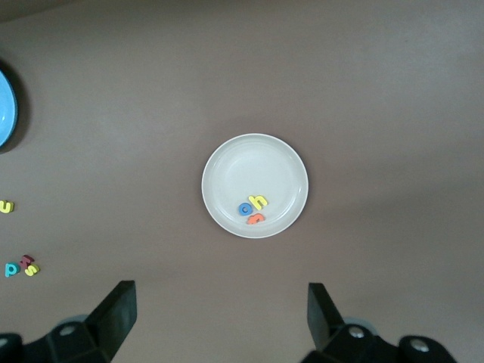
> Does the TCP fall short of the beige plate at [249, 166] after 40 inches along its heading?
Nope.
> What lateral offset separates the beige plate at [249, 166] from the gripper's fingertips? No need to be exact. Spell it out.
Right one inch.
